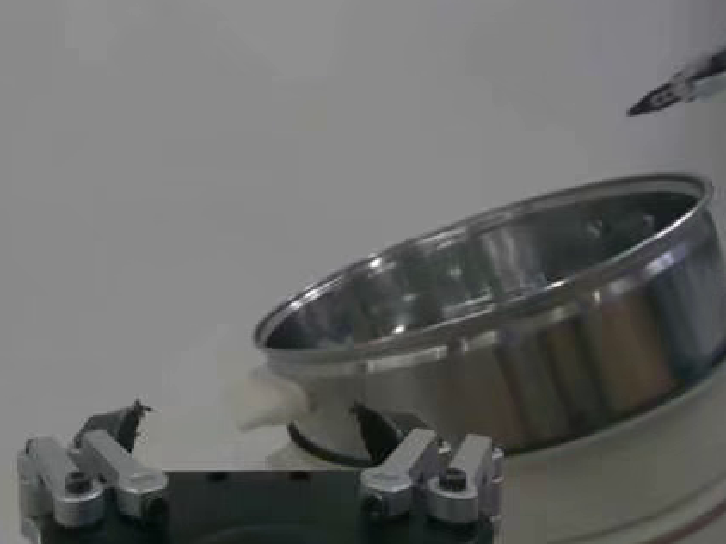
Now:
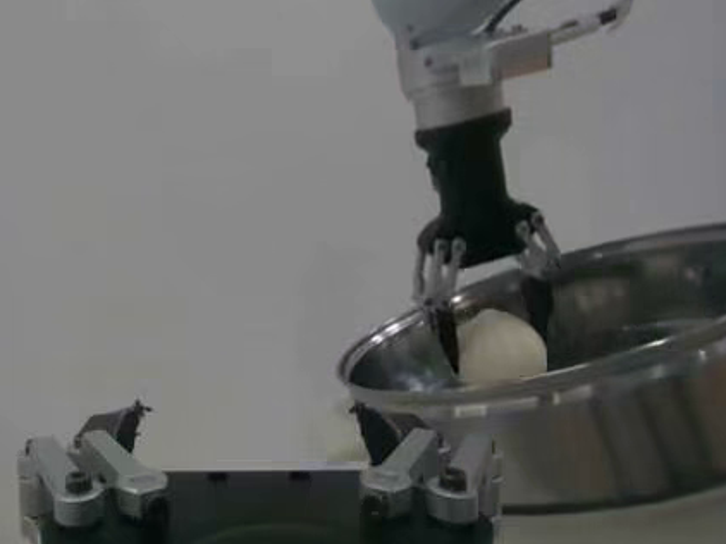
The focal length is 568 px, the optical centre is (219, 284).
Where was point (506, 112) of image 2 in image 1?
moved
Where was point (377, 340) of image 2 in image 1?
[295, 306]
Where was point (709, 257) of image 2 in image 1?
[607, 211]
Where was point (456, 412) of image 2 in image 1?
[370, 366]
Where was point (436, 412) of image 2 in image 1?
[350, 368]
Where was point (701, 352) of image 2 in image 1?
[596, 293]
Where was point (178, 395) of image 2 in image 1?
[99, 372]
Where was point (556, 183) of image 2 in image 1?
[471, 150]
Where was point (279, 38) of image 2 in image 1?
out of view
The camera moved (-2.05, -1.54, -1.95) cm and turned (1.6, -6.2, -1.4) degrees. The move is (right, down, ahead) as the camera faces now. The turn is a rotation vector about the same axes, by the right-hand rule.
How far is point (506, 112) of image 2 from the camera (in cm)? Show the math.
Same point in image 1: it moved, so can't triangulate
Estimated depth ≈ 38.9 cm
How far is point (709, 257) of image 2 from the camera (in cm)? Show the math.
Same point in image 1: (607, 211)
Lens distortion: small
With the camera's turn undone = (607, 211) rotated by (-1.6, 6.2, 1.4) degrees = (705, 233)
Parallax in y = 233 − 257 = -24 px
Pixels from centre = 233 − 284 = -51 px
Depth = (focal length × move down − pixels from centre × move ahead) ÷ parallax = (568 × (-1.54) − (-51) × (-1.95)) ÷ (-24) = (-874.72 − 99.45) ÷ (-24) = -974.17 ÷ (-24) = 40.6 cm
